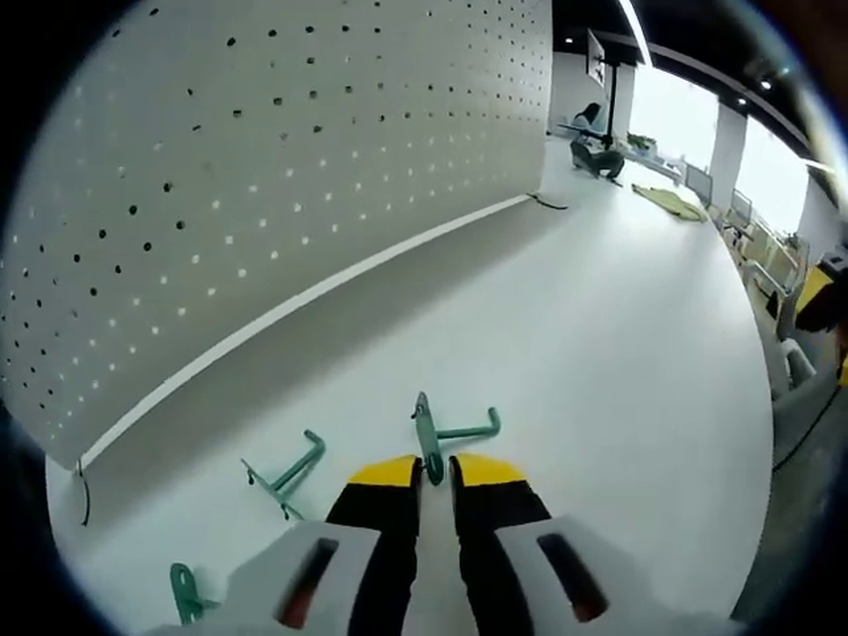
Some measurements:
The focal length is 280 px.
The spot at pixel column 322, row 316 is 0.0 inches above the tabletop.
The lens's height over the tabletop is 5.3 inches.
